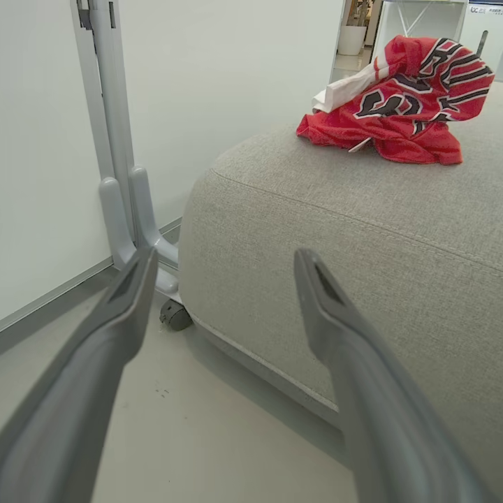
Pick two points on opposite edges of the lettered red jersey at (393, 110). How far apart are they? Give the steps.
Actual size: about 11.6 cm
Edge pixels: (384, 157), (409, 37)
Apparent size = sqrt((409 - 384)^2 + (157 - 37)^2) = 123 px
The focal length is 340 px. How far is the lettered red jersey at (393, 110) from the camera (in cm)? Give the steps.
Distance from the camera = focal length * actual size / apparent size = 340 * 11.6 / 123 = 32.1 cm
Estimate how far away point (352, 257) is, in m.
0.310
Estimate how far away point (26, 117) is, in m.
0.460
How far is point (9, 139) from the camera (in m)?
0.453
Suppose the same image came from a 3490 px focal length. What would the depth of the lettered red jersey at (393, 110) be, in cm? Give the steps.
Distance from the camera = focal length * actual size / apparent size = 3490 * 11.6 / 123 = 329.1 cm
